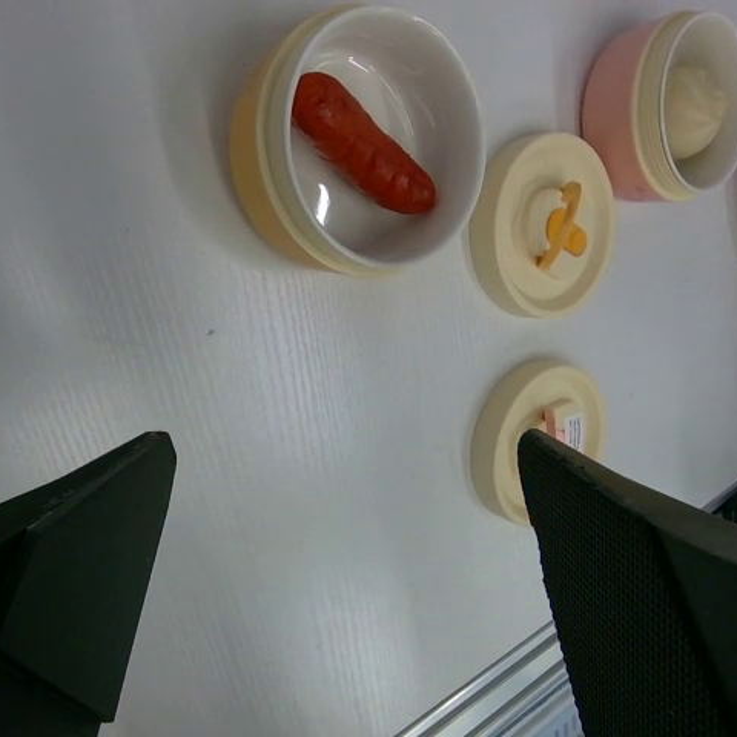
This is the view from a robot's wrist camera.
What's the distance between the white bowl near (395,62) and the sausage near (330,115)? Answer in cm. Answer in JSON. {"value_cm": 6.4}
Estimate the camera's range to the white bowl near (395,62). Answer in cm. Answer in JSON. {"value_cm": 28.2}
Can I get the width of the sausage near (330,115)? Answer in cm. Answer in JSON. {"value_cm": 2.6}
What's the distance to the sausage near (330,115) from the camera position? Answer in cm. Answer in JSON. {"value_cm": 24.4}
